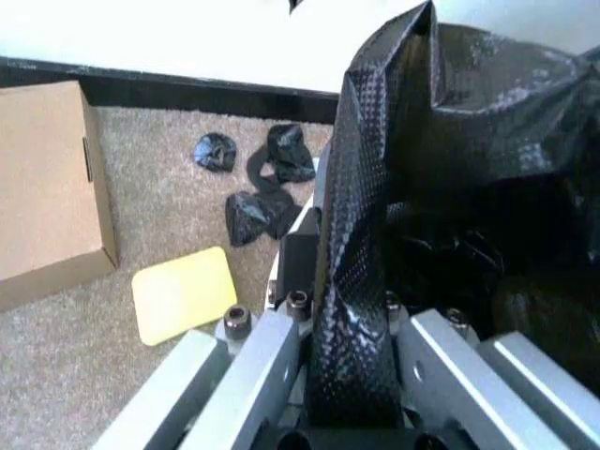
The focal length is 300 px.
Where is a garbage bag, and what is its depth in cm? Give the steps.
Pixel: (216, 150)
Endpoints: (196, 145), (234, 158)
Size in pixels = √((234 - 196)² + (158 - 145)²) = 40 px
Physical size ≈ 5.9 cm
Depth = focal length × physical size / size in pixels = 300 × 5.9 / 40 = 44.2 cm
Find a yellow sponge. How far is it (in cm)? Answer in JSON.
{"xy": [182, 294], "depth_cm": 36.6}
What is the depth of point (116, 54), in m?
0.418
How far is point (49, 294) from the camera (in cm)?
35.1
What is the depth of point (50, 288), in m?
0.342
